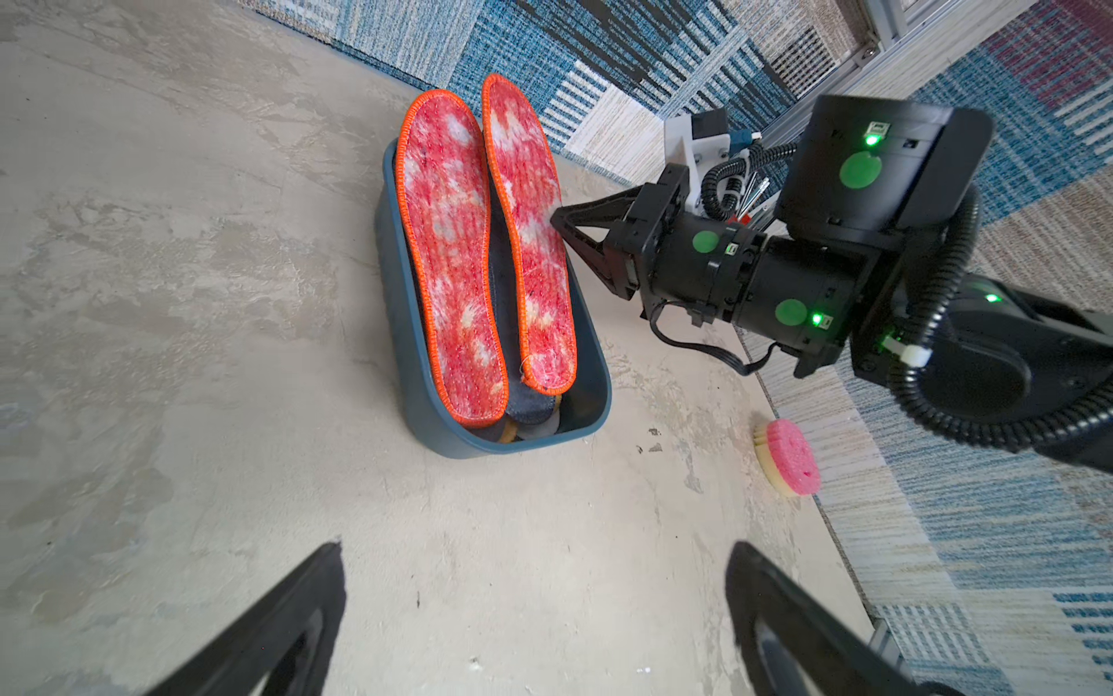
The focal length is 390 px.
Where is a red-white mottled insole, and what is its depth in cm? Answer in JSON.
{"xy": [519, 158], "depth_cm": 30.8}
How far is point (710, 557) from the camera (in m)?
0.40
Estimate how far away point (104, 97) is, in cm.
24.2
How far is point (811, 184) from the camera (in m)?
0.20
